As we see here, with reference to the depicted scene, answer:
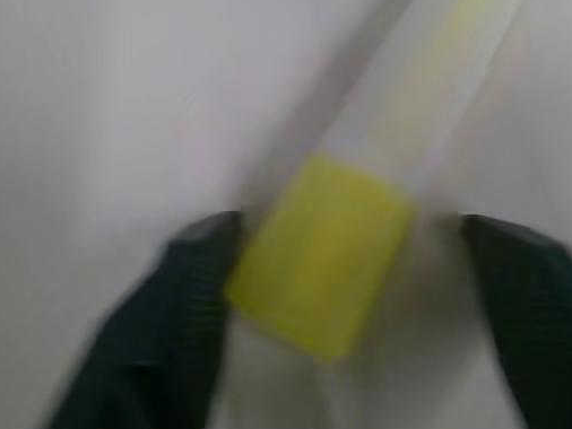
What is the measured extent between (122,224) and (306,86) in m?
0.060

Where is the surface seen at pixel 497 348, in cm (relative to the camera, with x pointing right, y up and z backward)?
(4.0, -2.5, -8.2)

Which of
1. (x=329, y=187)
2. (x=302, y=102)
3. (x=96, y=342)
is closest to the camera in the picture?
(x=96, y=342)

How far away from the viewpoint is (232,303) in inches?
3.43

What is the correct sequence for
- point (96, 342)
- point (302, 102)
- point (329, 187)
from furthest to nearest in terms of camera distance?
point (302, 102) > point (329, 187) > point (96, 342)

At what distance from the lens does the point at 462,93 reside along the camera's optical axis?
0.098 meters

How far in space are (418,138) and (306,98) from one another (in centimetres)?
3.9

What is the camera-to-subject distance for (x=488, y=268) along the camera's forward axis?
88 mm

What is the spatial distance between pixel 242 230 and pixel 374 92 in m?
0.044

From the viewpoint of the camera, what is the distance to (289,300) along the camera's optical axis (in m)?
0.084

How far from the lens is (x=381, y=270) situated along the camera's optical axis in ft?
0.290

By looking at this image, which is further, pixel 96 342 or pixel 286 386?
pixel 286 386

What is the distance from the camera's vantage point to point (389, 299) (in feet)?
0.332

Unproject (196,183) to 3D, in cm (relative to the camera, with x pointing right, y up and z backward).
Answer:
(-2.3, 0.8, -11.4)

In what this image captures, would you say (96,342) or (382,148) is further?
(382,148)

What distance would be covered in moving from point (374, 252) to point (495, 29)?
0.064 m

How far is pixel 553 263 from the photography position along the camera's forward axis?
7.1 centimetres

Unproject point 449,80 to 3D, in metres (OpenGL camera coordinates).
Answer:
(0.037, 0.030, -0.097)

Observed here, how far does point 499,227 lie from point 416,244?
0.89 inches

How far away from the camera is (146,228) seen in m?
0.110

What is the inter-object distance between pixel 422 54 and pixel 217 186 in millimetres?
58

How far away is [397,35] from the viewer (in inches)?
4.10

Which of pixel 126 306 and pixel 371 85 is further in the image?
pixel 371 85
